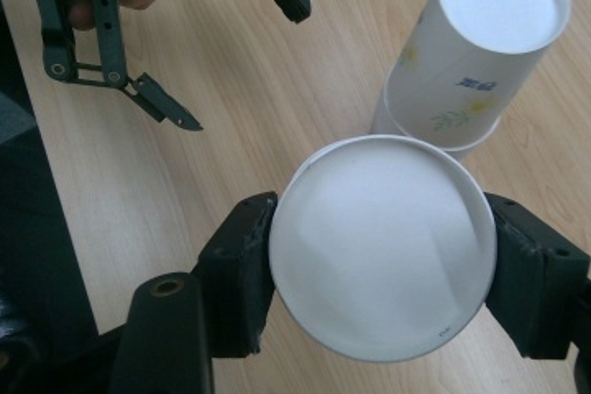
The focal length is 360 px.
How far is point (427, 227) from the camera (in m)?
0.088
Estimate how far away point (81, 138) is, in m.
0.307
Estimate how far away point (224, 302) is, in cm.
7.2
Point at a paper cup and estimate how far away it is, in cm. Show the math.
Position in the image: (383, 242)
Opposite edges: (270, 248), (494, 248)
Apparent size = 494 - 270 = 224 px
Actual size ~ 5.4 cm
Distance from the camera = focal length * actual size / apparent size = 360 * 5.4 / 224 = 8.7 cm
